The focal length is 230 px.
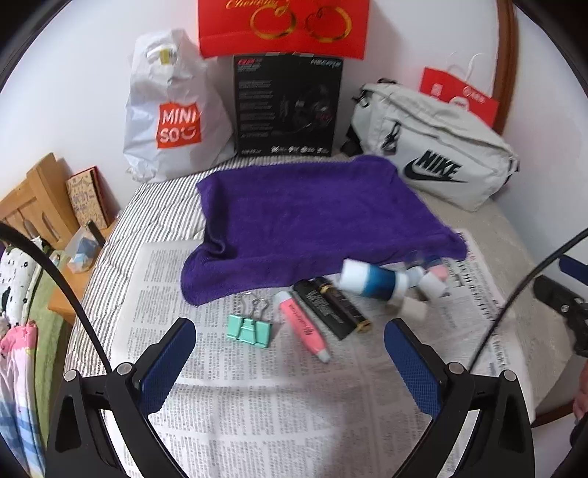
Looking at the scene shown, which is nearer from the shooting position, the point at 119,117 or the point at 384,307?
the point at 384,307

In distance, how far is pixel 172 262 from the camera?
269 mm

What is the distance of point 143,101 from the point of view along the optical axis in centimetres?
27.2

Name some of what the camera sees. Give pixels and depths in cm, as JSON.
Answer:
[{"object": "binder clip", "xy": [249, 328], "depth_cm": 20.7}, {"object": "newspaper", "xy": [257, 422], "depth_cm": 15.3}]

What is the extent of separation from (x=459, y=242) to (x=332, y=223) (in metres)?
0.20

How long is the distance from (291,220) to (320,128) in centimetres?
24.9

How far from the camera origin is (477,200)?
1.151 ft

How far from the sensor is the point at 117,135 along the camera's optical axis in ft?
1.41

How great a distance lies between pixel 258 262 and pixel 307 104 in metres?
0.35

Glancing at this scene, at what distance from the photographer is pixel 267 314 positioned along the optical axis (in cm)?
23.0

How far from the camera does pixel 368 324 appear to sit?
208 mm

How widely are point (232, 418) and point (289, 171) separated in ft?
1.19

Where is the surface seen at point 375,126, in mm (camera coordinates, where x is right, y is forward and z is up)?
(168, 372, 255)

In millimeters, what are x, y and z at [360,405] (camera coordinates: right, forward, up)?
(63, 165, -135)

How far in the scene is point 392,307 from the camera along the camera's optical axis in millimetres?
236

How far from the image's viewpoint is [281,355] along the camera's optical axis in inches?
7.85

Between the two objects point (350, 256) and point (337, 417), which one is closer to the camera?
point (337, 417)

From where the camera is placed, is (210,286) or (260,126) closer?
(210,286)
